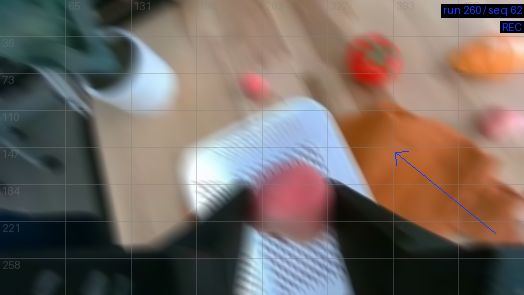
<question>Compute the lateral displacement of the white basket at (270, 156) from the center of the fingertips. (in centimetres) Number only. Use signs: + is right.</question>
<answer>-0.7</answer>
